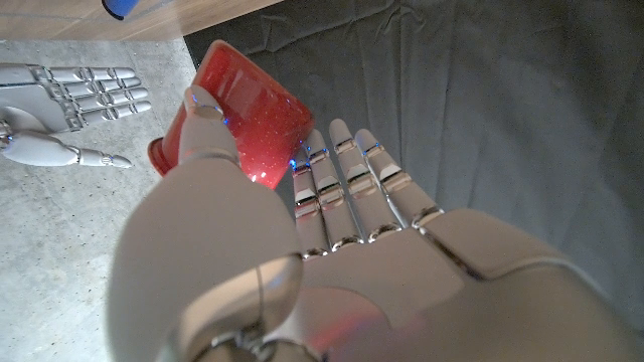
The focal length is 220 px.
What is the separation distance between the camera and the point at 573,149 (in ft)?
1.562

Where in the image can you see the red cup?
(233, 114)

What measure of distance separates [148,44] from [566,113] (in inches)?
46.92

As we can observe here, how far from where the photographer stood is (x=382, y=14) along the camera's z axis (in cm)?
52.6

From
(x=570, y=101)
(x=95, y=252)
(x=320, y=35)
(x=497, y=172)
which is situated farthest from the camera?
(x=95, y=252)

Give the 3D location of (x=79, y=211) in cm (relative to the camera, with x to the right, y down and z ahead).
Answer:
(-72.3, 7.0, 68.3)

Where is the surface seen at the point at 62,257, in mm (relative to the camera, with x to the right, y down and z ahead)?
(-744, 191, 656)

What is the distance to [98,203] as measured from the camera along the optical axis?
28.15 inches

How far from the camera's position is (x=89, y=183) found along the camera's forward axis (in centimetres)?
69.2

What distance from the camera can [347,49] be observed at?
0.598m

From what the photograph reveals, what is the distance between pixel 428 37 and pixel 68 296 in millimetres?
1172

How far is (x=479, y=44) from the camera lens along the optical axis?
0.469 m

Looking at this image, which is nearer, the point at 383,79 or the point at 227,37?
the point at 383,79

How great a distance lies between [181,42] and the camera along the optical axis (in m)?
0.878

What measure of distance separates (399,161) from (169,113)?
2.842 ft

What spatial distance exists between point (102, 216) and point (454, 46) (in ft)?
3.571

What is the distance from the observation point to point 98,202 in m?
0.715

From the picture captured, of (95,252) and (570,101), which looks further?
(95,252)
